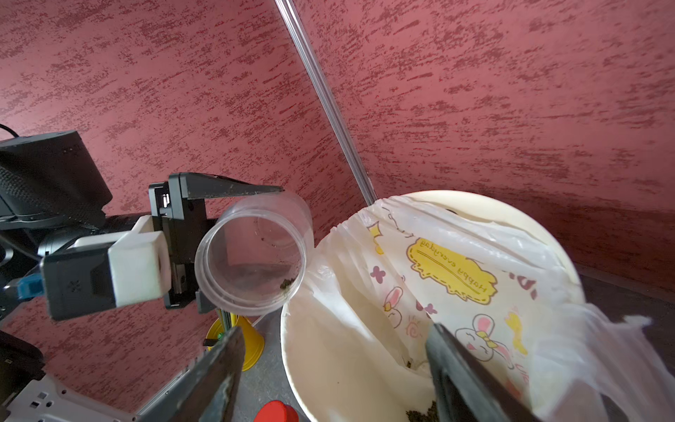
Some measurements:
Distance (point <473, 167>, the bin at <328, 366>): 46 cm
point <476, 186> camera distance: 53 cm
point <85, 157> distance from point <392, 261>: 34 cm
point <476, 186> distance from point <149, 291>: 59 cm
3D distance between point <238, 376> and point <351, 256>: 25 cm
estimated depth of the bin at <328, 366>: 26 cm
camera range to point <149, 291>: 13 cm
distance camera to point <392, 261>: 33 cm
